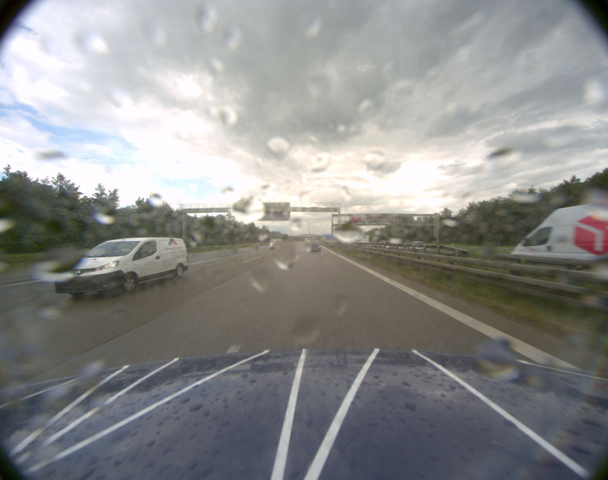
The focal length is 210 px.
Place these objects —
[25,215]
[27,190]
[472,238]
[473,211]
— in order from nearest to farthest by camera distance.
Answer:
[27,190] → [25,215] → [473,211] → [472,238]

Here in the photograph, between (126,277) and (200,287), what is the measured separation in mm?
2195

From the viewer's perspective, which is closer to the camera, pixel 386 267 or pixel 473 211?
pixel 386 267

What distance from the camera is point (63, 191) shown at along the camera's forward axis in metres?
31.2

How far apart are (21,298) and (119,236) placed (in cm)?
3046

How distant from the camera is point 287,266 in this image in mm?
13620

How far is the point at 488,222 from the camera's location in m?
55.3

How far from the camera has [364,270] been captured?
1086 centimetres

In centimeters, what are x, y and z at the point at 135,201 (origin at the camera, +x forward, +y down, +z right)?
(4417, -836, -3518)

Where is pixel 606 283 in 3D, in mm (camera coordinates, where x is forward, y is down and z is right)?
(5083, 981, 7174)

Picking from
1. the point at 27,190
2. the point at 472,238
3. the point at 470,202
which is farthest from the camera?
the point at 470,202

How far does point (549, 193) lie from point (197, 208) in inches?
2765

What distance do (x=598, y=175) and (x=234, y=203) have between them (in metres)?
61.6

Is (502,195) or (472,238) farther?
(472,238)

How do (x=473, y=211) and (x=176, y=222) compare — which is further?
(x=473, y=211)

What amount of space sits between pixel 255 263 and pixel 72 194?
1358 inches

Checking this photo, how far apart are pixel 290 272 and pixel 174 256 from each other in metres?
5.31

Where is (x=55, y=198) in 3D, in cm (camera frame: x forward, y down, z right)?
(3008, -621, -3523)

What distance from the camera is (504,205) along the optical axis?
51.8 metres

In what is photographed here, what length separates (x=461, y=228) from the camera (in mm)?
70042

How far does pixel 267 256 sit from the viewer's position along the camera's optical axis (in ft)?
72.6

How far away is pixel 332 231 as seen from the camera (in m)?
55.1

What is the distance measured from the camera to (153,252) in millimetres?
8397
